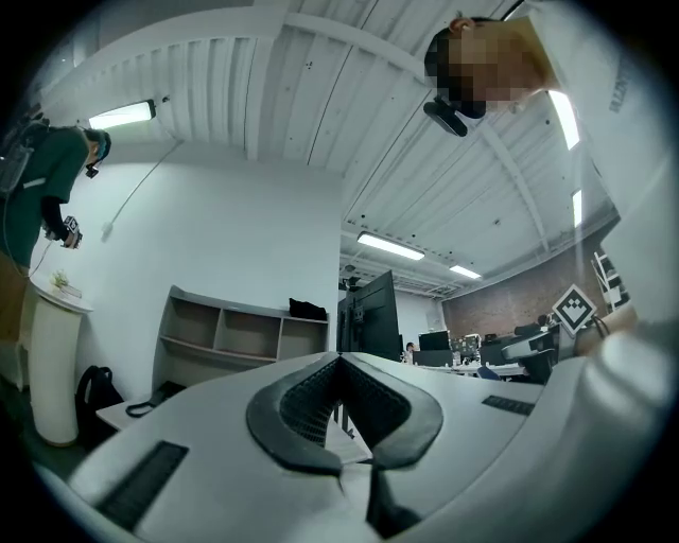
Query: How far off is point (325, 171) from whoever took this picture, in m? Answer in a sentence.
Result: From the lens, point (325, 171) is about 1.60 metres away.
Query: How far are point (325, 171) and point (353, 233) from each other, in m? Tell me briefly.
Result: Straight-line distance, point (325, 171) to point (353, 233): 0.99 metres.
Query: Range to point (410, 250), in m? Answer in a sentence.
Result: The photo places point (410, 250) at a depth of 2.21 metres.
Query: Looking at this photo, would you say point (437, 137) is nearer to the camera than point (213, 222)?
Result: No
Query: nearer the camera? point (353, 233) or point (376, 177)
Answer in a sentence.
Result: In this photo, of point (353, 233) and point (376, 177), the one closer to the camera is point (376, 177).
